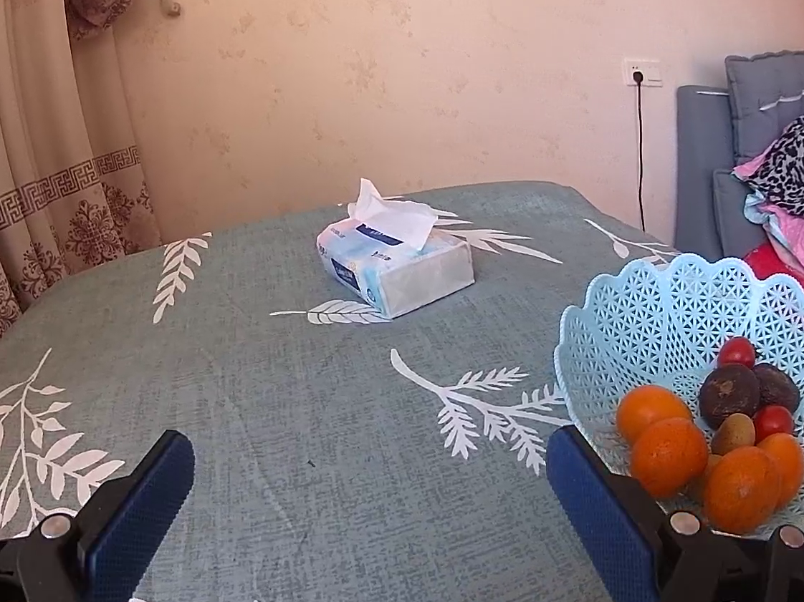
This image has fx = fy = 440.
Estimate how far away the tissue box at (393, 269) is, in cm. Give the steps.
Actual size ≈ 6.5 cm
Edges: (387, 317), (398, 239)
Size in the image = √((398 − 387)² + (317 − 239)²) = 79 px
Depth = focal length × actual size ÷ size in the image = 440 × 6.5 ÷ 79 = 36.2 cm
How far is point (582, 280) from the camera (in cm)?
35.9
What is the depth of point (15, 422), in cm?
28.0
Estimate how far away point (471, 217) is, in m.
0.503
